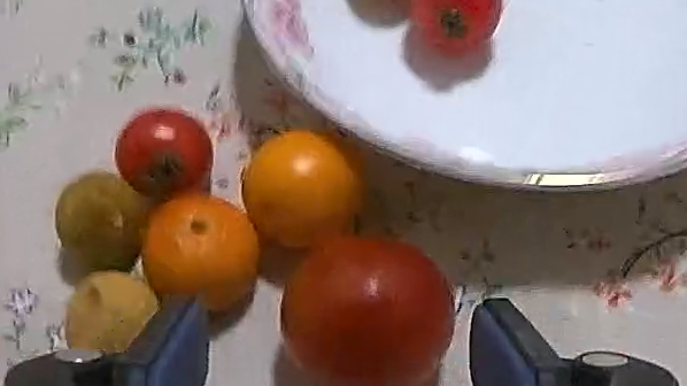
Okay, the plate versus the large red tomato at x=370, y=313: which one's closer to the camera? Answer in a sentence.
=> Comparing the plate with the large red tomato at x=370, y=313, the nearer to the camera is the large red tomato.
Does the cherry tomato at x=166, y=152 have a width larger than 0.4 inches? Write 1 for yes and 0 for no.
=> 1
The cherry tomato at x=166, y=152 is how far from the camera? Round it. Answer in a sentence.
=> Seen from the camera, the cherry tomato at x=166, y=152 lies at a depth of 9 inches.
